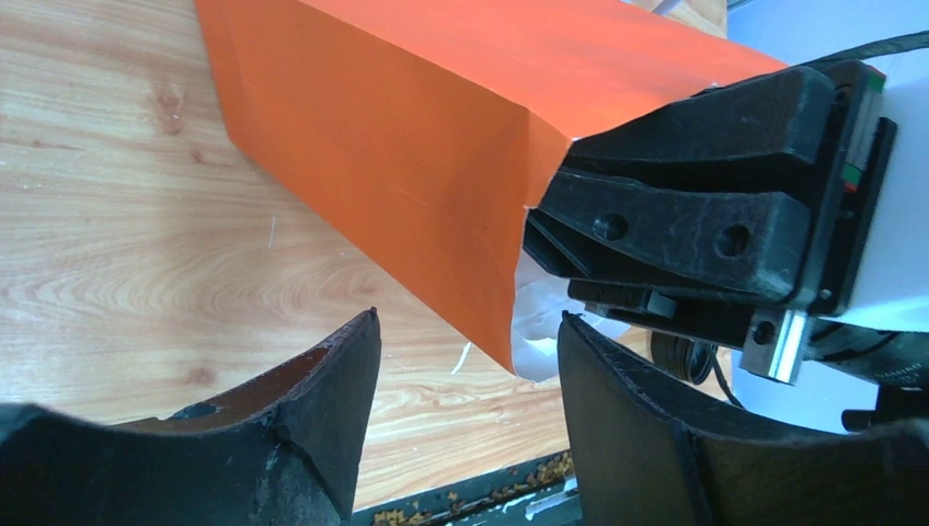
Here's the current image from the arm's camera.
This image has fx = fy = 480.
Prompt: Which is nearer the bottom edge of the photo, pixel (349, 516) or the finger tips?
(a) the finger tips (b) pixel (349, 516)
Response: (b) pixel (349, 516)

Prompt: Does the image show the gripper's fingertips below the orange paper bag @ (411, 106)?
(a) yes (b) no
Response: (a) yes

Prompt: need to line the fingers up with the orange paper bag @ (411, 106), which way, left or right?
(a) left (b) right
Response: (a) left

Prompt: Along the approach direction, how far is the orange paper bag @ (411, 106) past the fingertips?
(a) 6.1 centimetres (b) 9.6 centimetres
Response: (a) 6.1 centimetres

